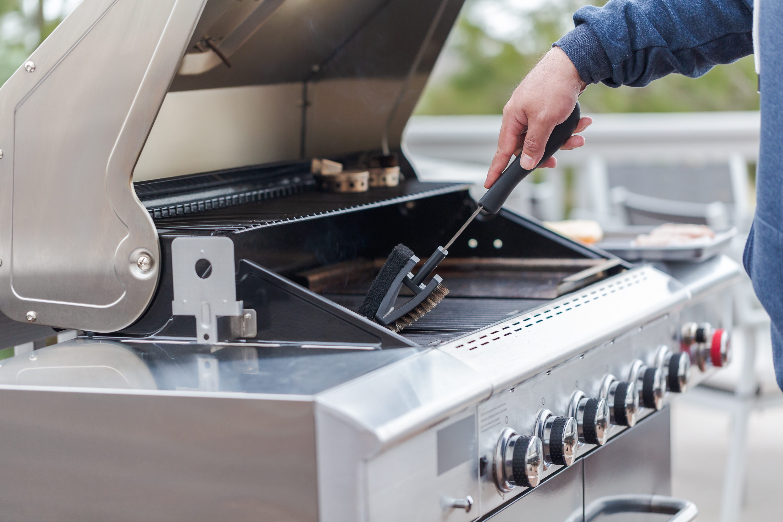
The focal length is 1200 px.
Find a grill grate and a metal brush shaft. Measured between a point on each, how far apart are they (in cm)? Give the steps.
Grill grate: at (300, 208), depth ~ 181.0 cm
Metal brush shaft: at (440, 253), depth ~ 168.7 cm
Offset in the image plane ~ 21.8 cm
Depth offset = 181.0 - 168.7 = 12.3 cm
Distance = sqrt(offset in the image plane**2 + depth offset**2) = sqrt(21.8**2 + 12.3**2) = 25.0 cm
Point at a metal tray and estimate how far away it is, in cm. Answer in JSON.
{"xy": [662, 253], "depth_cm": 222.1}
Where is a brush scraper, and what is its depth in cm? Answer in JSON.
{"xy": [407, 258], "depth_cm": 165.5}
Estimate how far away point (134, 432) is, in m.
1.477
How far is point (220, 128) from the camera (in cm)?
194.5
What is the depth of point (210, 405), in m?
1.445
